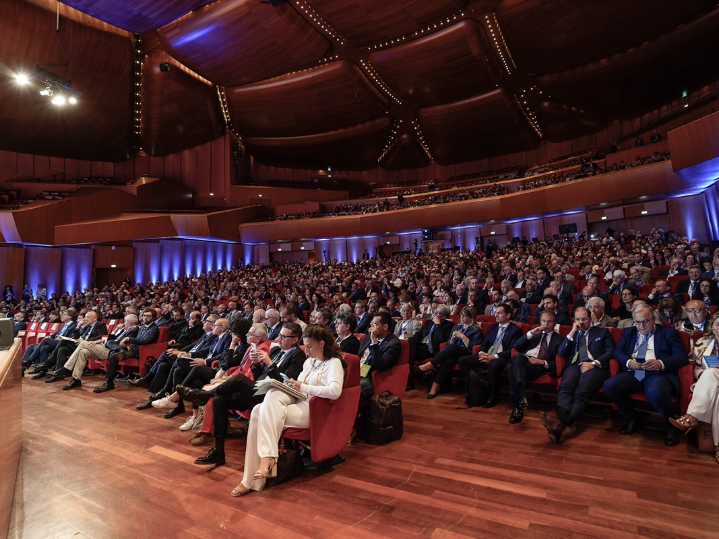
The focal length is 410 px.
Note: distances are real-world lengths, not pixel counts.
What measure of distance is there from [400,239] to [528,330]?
12.1 metres

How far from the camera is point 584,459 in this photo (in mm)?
1951

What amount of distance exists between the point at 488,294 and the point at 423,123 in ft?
39.8

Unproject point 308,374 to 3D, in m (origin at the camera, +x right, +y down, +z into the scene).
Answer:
(-0.26, 0.55, 2.14)

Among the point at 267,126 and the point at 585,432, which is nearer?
the point at 585,432

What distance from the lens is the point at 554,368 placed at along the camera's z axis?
2.68m

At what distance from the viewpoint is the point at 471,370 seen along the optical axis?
305 cm

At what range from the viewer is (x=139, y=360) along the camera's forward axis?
4157 millimetres

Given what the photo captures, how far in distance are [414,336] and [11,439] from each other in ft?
8.71

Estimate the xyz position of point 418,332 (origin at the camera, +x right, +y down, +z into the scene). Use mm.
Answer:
(525, 561, 3613)

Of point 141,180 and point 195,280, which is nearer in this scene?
point 195,280

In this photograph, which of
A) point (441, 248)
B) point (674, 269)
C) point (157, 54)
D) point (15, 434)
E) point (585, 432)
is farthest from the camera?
point (441, 248)

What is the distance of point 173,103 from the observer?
43.7ft

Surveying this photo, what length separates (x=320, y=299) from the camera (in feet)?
19.2

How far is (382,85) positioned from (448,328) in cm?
1164

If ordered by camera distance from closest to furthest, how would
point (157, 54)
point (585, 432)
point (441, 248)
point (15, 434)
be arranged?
point (15, 434) → point (585, 432) → point (157, 54) → point (441, 248)

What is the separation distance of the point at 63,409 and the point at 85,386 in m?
0.98

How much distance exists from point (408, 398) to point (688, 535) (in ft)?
6.73

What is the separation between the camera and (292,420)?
1943 mm

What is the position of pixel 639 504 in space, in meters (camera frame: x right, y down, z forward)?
(1.07, 0.90, 1.52)

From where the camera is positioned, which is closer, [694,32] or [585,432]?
[585,432]

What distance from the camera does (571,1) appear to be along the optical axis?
29.5 ft

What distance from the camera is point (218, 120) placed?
1558cm
